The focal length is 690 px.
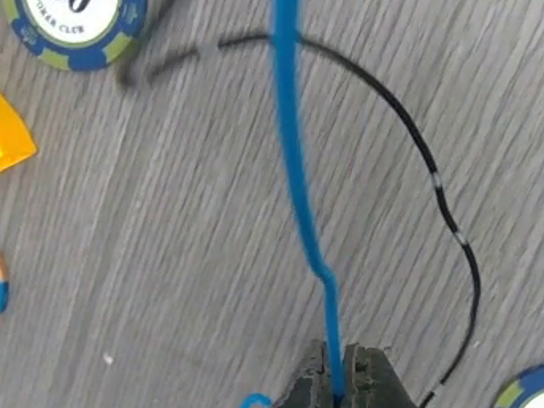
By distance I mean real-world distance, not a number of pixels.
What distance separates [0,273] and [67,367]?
3.3 cm

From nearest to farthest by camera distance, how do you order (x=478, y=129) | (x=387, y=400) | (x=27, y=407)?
(x=387, y=400), (x=478, y=129), (x=27, y=407)

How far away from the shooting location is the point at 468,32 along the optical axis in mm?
165

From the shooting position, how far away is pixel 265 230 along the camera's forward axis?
0.613 feet

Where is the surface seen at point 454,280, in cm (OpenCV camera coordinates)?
(4.8, 2.0, 17.4)

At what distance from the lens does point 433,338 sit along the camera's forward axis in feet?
0.583

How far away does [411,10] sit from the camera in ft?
0.552

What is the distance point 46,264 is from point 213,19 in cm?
8.5

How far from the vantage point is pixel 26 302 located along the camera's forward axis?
211 mm

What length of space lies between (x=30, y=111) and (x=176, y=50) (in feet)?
0.151

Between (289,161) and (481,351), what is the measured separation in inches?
2.81

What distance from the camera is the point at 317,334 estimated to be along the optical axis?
0.611ft

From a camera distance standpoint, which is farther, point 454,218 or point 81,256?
point 81,256

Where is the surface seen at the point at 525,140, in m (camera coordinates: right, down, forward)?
(0.063, -0.016, 0.165)

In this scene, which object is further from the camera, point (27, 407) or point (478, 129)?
point (27, 407)

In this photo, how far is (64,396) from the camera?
8.35 inches

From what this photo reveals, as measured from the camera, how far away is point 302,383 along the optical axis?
11.3 cm
